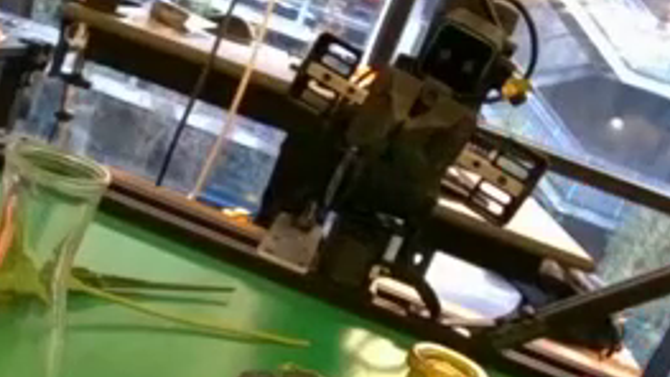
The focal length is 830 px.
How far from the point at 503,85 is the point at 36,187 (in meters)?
0.414

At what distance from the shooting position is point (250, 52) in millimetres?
1186

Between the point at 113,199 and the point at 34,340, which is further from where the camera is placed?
the point at 113,199

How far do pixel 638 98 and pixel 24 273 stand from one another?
3303 millimetres

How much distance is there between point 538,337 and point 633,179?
9.023ft

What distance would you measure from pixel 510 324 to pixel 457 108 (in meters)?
0.284

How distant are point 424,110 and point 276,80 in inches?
21.92

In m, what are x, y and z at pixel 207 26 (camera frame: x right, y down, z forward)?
(-0.195, -0.243, 1.256)

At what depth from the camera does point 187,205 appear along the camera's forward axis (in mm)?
841

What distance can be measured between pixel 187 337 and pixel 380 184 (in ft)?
0.802

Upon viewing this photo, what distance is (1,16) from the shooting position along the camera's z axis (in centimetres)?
226.8

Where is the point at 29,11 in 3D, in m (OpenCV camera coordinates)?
(-0.926, -0.541, 2.435)

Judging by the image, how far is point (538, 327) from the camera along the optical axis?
30.67 inches

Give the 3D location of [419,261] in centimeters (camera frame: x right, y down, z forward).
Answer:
(7.9, 7.3, 84.5)

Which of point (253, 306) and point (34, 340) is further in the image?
point (253, 306)

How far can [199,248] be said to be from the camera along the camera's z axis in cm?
76.4

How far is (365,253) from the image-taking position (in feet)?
2.494

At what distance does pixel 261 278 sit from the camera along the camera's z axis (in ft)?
2.474

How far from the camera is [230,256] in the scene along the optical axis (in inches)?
30.09

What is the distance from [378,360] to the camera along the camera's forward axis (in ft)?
2.225
